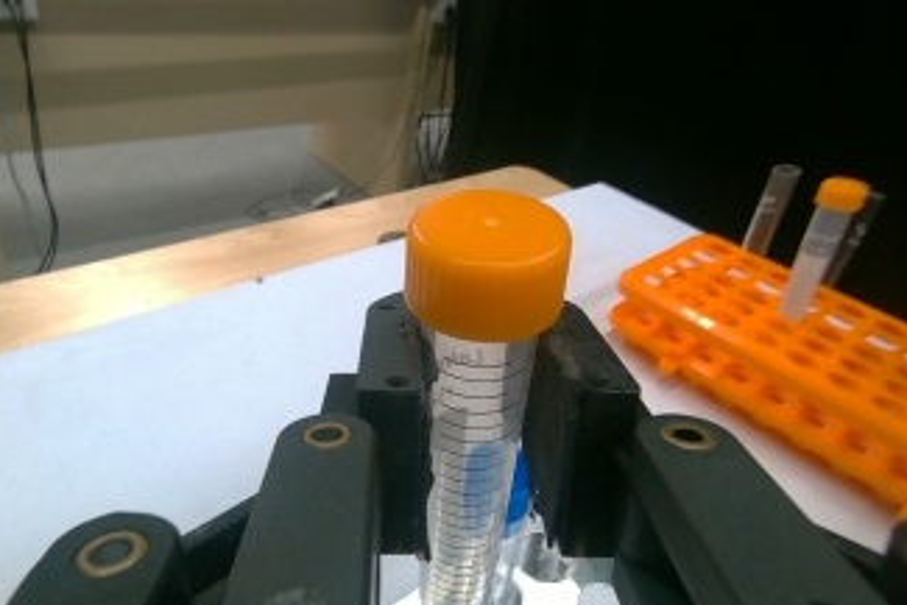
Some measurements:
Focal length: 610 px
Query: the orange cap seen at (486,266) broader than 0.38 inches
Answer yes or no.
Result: Yes
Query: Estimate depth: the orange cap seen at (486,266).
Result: The camera sees the orange cap seen at (486,266) at a depth of 7.8 centimeters.
